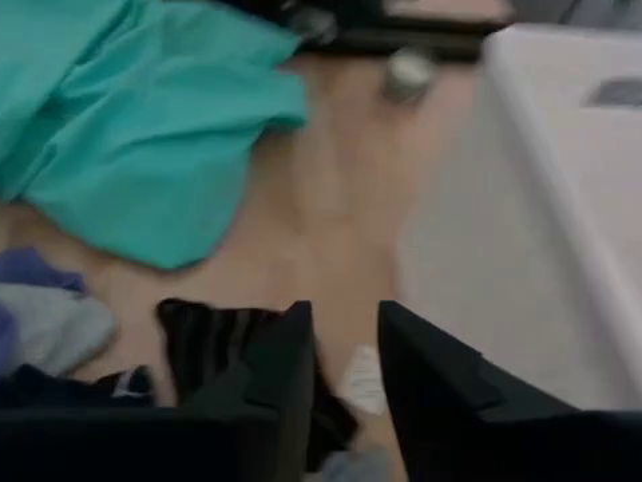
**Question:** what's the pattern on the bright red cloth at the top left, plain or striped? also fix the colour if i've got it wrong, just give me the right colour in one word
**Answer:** turquoise

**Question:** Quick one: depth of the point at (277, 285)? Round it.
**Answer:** 39 centimeters

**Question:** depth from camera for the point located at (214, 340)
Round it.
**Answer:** 34 centimeters

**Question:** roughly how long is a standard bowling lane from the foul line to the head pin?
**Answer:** it's about 60 feet, or a little over 18 metres.

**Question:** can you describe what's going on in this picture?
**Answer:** a gripper is reaching over a light wooden-looking surface with several pieces of fabric scattered on it. there's a big smooth cloth, some darker and greyish bits of fabric, and a large pale boxy object along the right. the whole shot is dim and blurry.

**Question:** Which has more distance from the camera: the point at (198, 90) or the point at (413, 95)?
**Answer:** the point at (413, 95)

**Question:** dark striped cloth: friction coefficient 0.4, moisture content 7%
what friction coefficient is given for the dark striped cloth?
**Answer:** 0.4

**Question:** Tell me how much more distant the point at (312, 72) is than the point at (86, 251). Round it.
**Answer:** 17 centimeters

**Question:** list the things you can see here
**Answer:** crumpled cloths, a pale boxy object, a small roundish object, a black gripper

